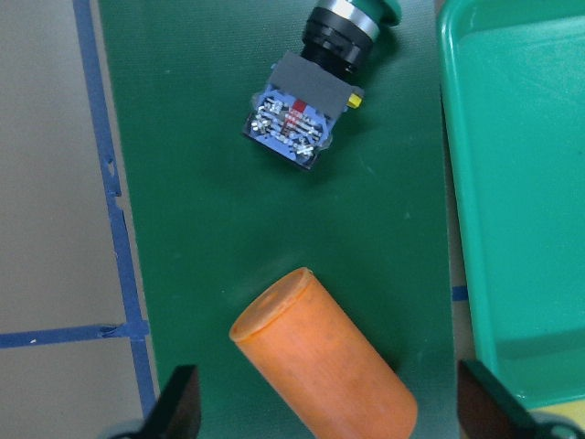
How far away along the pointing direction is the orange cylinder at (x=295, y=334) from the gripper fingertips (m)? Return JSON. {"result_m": 0.012}
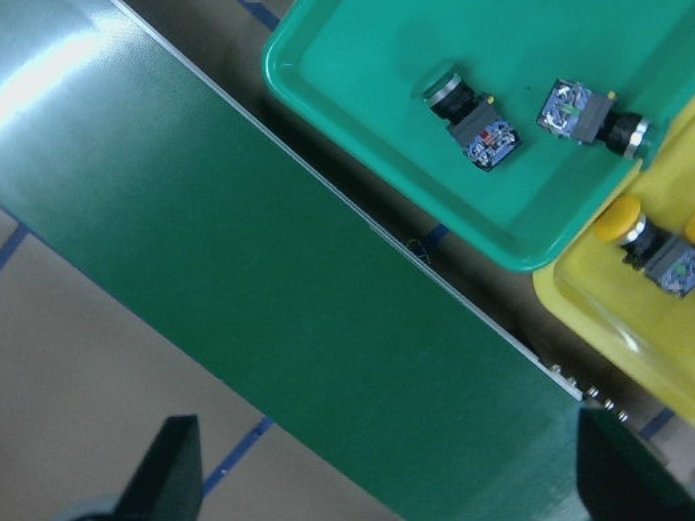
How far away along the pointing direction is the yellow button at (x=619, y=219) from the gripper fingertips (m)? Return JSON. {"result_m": 0.281}
